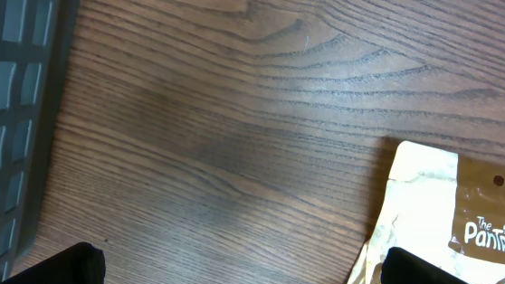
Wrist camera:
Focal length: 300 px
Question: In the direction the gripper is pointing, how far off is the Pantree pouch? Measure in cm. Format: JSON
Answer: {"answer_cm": 8.6}

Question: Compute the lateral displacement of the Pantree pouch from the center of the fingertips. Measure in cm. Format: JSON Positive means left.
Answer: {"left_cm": -14.2}

